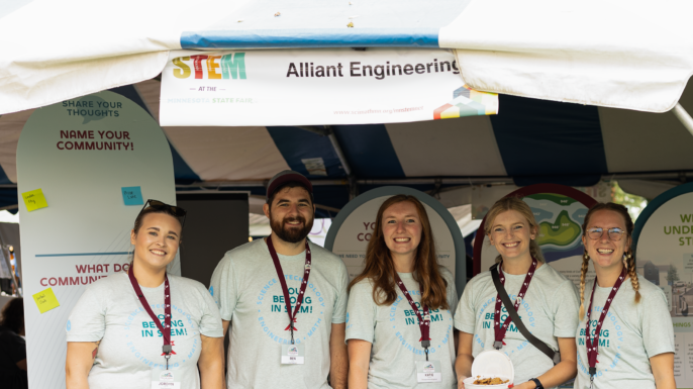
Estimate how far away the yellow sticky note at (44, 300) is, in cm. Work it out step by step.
Endpoints: (40, 291), (50, 310)
Physical size ≈ 9.3 cm
Apparent size = √((50 - 40)² + (310 - 291)²) = 21 px
Focal length ≈ 650 px
Distance = focal length × physical size / apparent size = 650 × 9.3 / 21 = 287.9 cm
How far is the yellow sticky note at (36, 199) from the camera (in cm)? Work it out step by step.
Endpoints: (24, 203), (44, 197)
Physical size ≈ 9.3 cm
Apparent size = √((44 - 24)² + (203 - 197)²) = 21 px
Distance = focal length × physical size / apparent size = 650 × 9.3 / 21 = 287.9 cm
